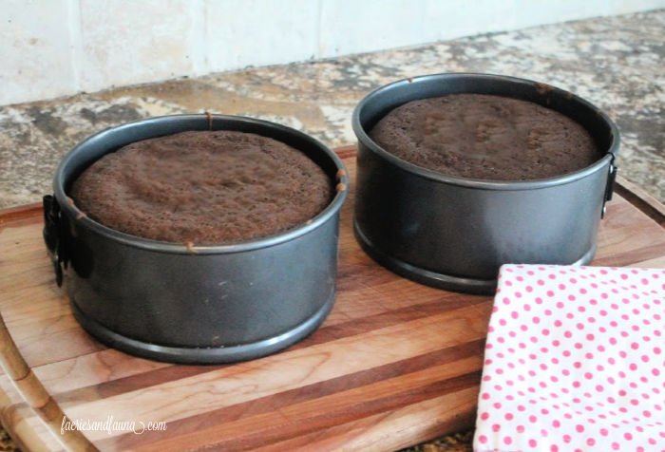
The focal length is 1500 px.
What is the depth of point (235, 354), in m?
0.869
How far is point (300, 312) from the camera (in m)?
0.886
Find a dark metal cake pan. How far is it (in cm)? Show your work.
Location: (195, 277)
Edges: (49, 249), (334, 277)
Size in pixels = √((334 − 49)² + (277 − 249)²) = 286 px
Real size ≈ 16.4 cm
Distance from the camera = focal length × real size / size in pixels = 1500 × 16.4 / 286 = 86.0 cm
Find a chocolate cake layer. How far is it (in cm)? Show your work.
Location: (203, 188)
Edges: (70, 192), (332, 186)
Size in pixels = √((332 − 70)² + (192 − 186)²) = 262 px
Real size ≈ 15.6 cm
Distance from the camera = focal length × real size / size in pixels = 1500 × 15.6 / 262 = 89.3 cm
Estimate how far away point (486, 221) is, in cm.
91.6
